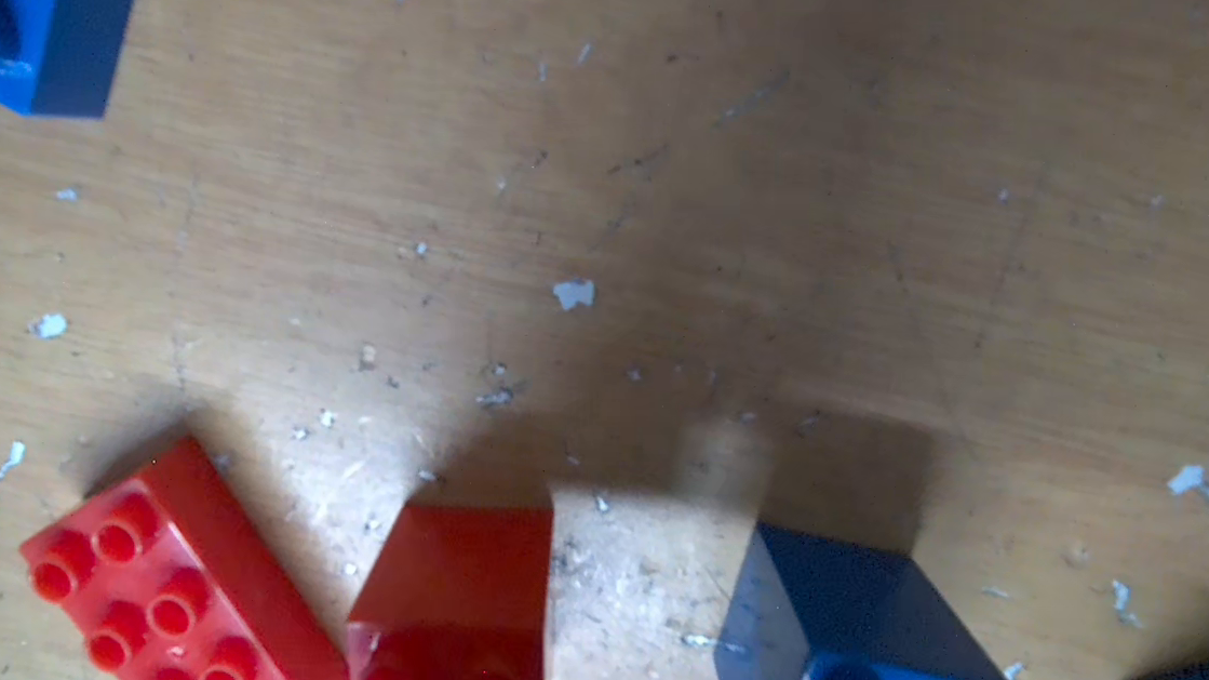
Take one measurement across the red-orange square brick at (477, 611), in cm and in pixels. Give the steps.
Real size ≈ 3.1 cm
Endpoints: (354, 606), (546, 614)
Size in pixels = √((546 − 354)² + (614 − 606)²) = 192 px
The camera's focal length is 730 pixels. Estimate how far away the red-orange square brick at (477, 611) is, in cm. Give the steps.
Depth = focal length × real size / size in pixels = 730 × 3.1 / 192 = 11.8 cm
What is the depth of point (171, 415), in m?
0.15
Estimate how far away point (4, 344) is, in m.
0.15
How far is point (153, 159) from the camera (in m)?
0.13
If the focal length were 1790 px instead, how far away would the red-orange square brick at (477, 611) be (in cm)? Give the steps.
Depth = focal length × real size / size in pixels = 1790 × 3.1 / 192 = 28.9 cm
